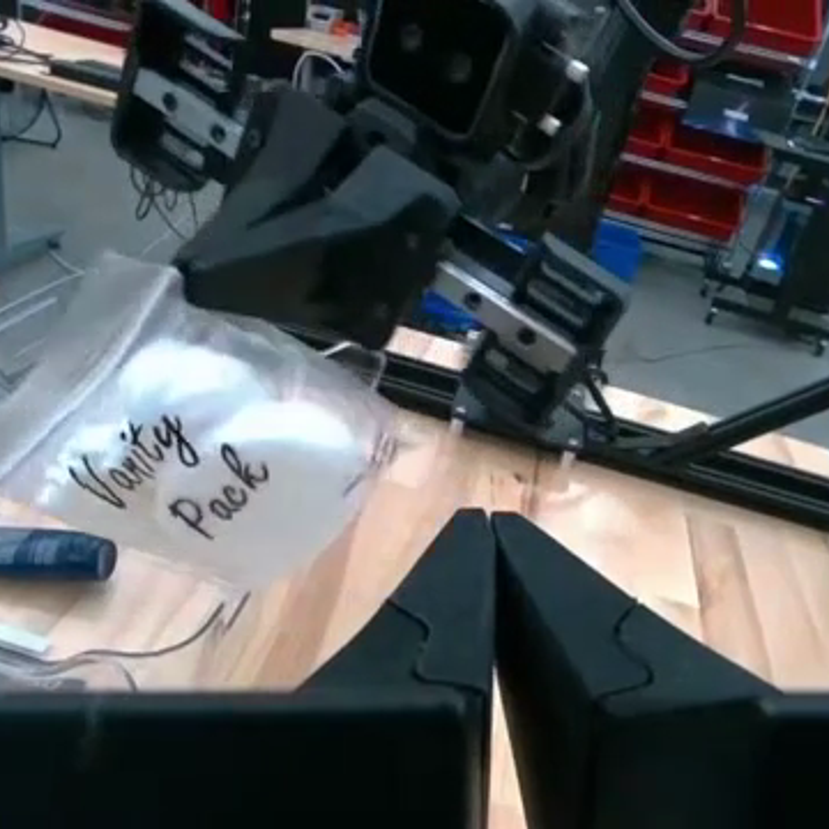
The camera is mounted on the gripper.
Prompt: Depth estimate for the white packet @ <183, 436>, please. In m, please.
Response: 0.185 m

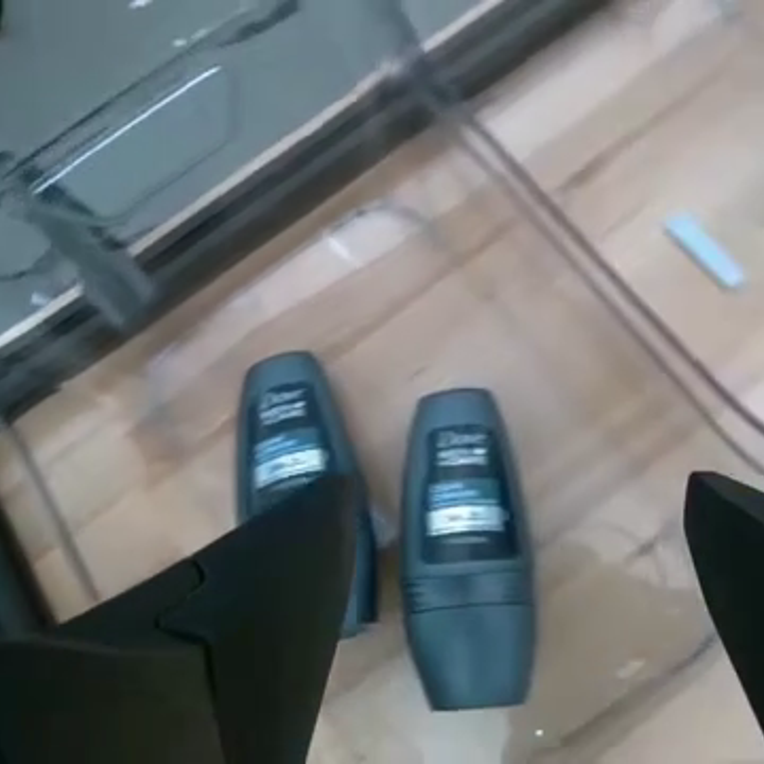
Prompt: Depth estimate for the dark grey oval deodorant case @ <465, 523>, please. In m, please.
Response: 0.225 m

